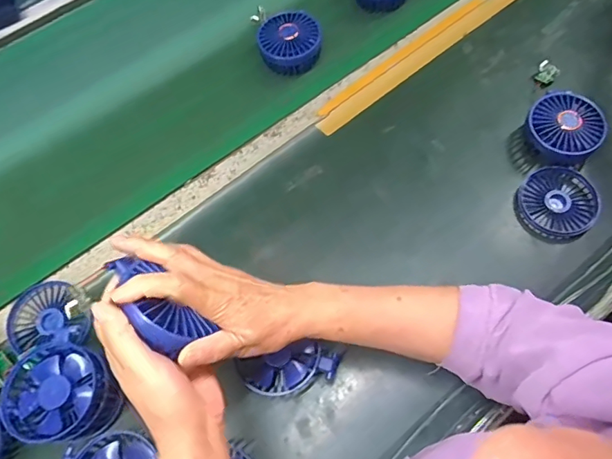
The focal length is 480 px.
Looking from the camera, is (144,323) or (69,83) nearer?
(144,323)

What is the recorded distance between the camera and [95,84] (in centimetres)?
86.1

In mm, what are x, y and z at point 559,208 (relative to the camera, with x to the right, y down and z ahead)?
(299, -25, 554)

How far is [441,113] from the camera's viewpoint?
61.7cm

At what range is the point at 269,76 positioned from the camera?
2.251ft

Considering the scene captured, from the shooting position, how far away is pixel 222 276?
413mm

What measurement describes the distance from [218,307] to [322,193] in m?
0.260

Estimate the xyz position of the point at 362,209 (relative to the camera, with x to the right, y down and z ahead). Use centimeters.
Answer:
(7.1, -2.5, 59.7)

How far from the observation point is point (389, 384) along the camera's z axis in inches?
19.66

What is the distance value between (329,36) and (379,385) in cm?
53.1

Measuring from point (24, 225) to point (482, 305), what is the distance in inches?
23.55

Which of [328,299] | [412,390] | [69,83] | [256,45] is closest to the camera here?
[328,299]

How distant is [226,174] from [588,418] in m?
0.466

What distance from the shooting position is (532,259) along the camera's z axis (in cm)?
55.5

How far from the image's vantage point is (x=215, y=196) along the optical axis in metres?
0.604

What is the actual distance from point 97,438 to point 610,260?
0.582m

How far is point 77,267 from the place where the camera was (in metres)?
0.581

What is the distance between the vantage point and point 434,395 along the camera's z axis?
1.596ft

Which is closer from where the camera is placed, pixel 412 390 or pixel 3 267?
pixel 412 390

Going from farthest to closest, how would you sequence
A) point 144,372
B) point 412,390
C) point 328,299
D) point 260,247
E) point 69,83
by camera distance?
point 69,83
point 260,247
point 412,390
point 328,299
point 144,372

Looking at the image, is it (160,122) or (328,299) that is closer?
(328,299)

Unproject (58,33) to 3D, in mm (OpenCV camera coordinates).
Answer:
(-402, -320, 806)

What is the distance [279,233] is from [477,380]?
27.7cm
